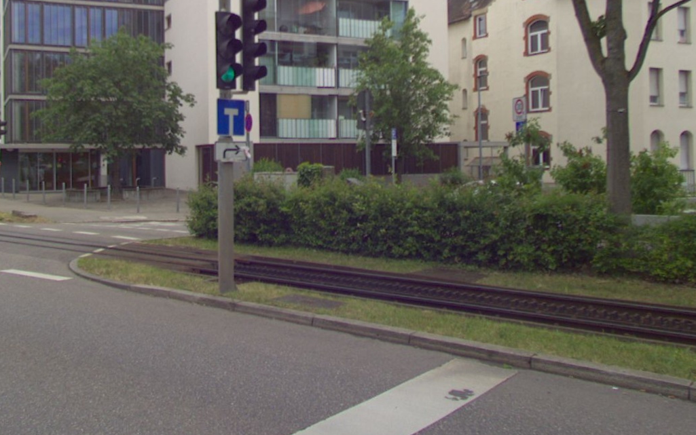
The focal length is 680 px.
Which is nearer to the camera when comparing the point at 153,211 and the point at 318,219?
the point at 318,219

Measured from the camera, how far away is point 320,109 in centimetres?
3766

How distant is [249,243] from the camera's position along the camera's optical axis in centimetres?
1260

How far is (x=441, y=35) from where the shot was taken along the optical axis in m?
39.7

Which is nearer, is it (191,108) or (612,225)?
(612,225)

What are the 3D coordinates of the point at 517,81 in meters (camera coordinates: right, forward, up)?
(10.57, 44.39, 8.45)

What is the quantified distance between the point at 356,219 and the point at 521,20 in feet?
118

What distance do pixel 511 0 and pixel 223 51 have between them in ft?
68.5

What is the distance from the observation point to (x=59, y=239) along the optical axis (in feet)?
44.0

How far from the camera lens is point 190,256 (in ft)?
36.4

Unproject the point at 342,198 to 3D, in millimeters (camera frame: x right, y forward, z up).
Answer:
(-110, 11467, 315)

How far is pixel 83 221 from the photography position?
65.2 ft

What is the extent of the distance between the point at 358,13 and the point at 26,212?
84.7 feet

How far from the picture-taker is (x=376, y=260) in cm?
1093

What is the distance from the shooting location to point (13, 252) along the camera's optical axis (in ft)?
37.3

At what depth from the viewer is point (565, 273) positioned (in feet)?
31.5

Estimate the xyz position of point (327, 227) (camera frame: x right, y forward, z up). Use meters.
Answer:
(-0.37, 11.60, -0.15)

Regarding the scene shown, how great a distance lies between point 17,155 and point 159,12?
38.0 feet

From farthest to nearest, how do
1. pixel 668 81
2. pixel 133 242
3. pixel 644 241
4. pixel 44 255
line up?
pixel 668 81 > pixel 133 242 > pixel 44 255 > pixel 644 241

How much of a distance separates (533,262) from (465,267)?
3.16 feet

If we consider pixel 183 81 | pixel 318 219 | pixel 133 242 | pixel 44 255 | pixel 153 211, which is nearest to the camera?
pixel 44 255

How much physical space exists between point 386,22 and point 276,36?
6588 millimetres

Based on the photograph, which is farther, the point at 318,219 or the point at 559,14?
the point at 559,14
